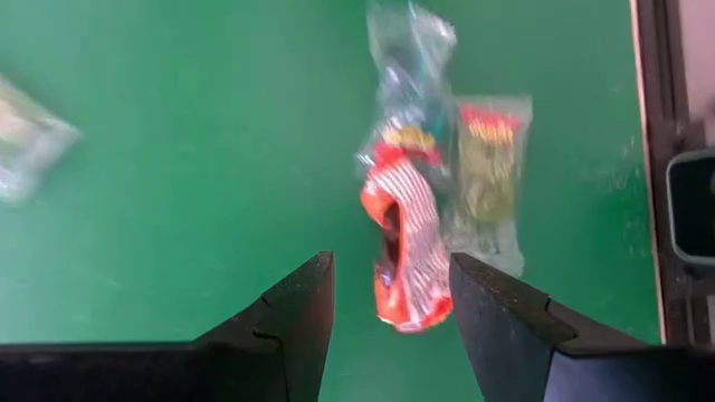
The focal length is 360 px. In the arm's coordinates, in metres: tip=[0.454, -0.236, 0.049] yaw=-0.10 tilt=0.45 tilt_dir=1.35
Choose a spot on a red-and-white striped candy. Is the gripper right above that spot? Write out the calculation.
Red-and-white striped candy: at (404, 248)
Going straight down, the gripper lands at: (384, 263)
Gap right in the image ≈ 0.007 m
Gap up in the image ≈ 0.005 m
Image right, in the arm's axes = (cos(yaw), sin(yaw)) = (cos(-0.10), sin(-0.10)) = (0.995, -0.100)
Image up, in the arm's axes = (-sin(yaw), cos(yaw)) = (0.100, 0.995)
Move = gap right * image right + gap up * image up = 0.007 * (0.995, -0.100) + 0.005 * (0.100, 0.995) = (0.007, 0.004) m
Target = tip + move = (0.454, -0.236) + (0.007, 0.004) = (0.461, -0.232) m
Distance to move = sqrt(0.007^2 + 0.004^2) = 0.008 m
Lined up (within 0.02 m)? 0.008 < 0.02, so yes
